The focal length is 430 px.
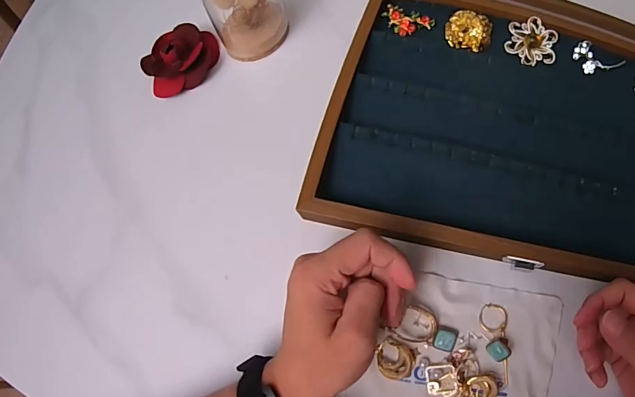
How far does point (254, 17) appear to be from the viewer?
38.7 centimetres

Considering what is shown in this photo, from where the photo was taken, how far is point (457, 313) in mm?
312

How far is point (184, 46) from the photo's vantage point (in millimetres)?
402

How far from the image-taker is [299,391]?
0.25 m

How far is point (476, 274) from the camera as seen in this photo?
32.0 centimetres

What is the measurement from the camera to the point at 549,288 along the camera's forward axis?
305 millimetres

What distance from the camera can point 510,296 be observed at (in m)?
0.31

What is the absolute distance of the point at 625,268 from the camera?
273mm

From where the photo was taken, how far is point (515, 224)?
0.983 feet
